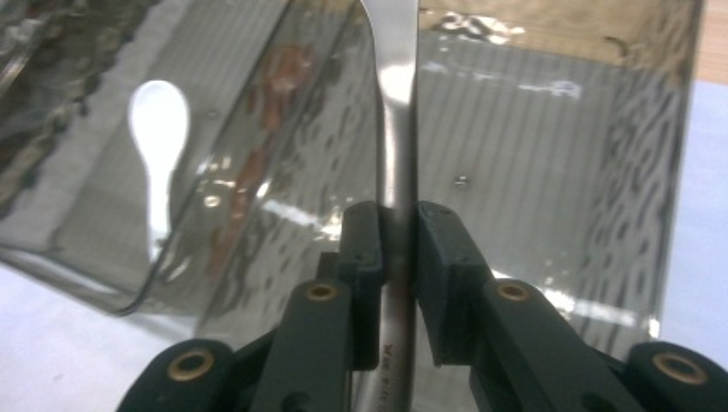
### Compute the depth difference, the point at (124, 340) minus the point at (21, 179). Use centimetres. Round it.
-4cm

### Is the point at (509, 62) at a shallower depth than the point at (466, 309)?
no

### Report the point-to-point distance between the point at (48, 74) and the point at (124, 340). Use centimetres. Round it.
20cm

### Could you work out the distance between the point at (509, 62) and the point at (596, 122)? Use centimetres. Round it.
7cm

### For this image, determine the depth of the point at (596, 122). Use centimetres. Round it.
23cm

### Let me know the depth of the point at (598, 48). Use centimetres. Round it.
24cm

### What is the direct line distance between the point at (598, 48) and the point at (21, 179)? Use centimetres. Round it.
42cm

